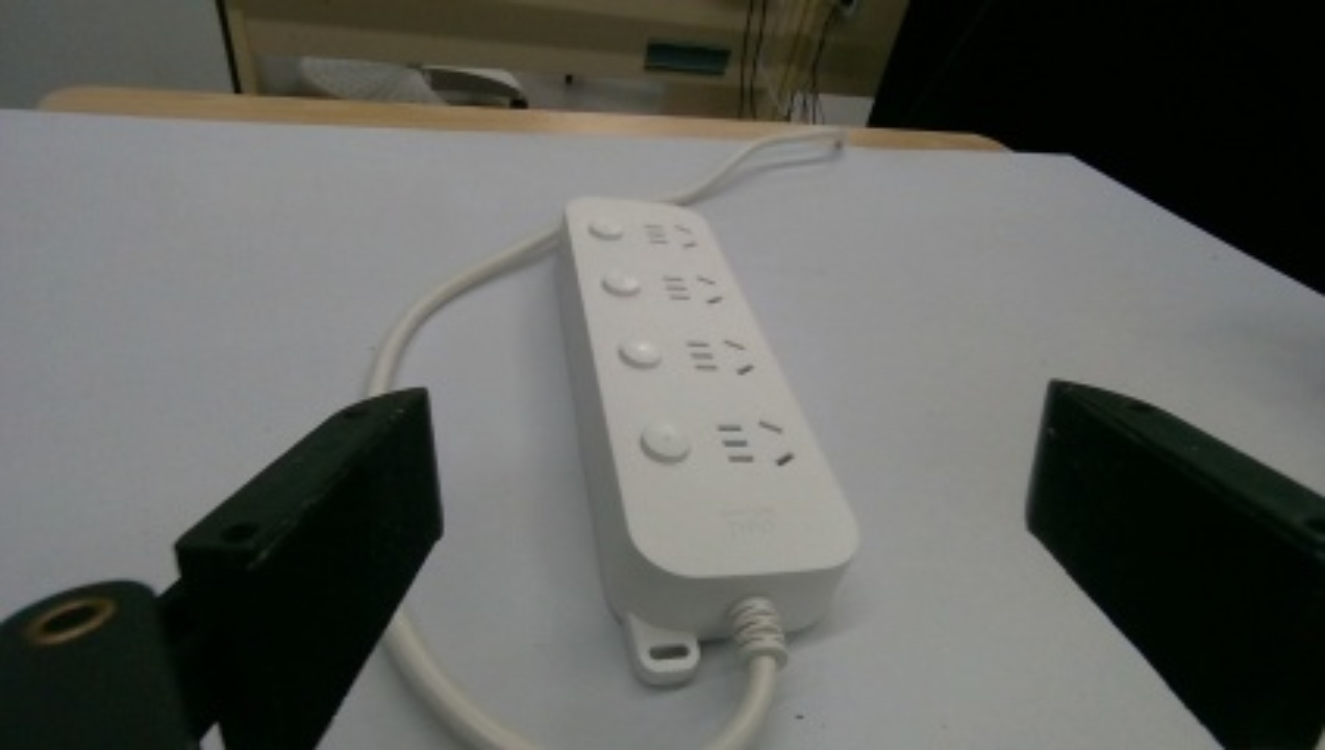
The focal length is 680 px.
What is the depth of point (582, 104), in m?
2.18
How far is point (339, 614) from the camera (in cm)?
7.3
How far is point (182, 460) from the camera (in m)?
0.20
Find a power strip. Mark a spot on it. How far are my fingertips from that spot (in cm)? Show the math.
Where the fingertips would meet: pixel (720, 420), depth ≈ 11.4 cm
Power strip: pixel (723, 523), depth ≈ 18.3 cm
Ahead = object depth - fingertip depth = 18.3 - 11.4 = 6.9 cm
Right of the fingertips ≈ 0.7 cm
Down from the fingertips ≈ 3.2 cm
Straight-line distance = √(ahead² + right² + down²) = √(6.9² + 0.7² + 3.2²) = 7.6 cm
